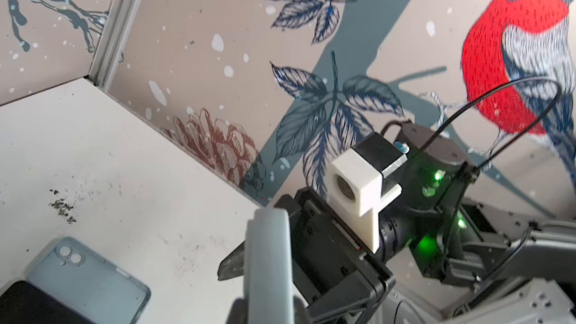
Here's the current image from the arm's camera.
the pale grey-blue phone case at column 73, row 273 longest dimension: 5.9 inches
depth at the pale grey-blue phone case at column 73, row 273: 18.2 inches
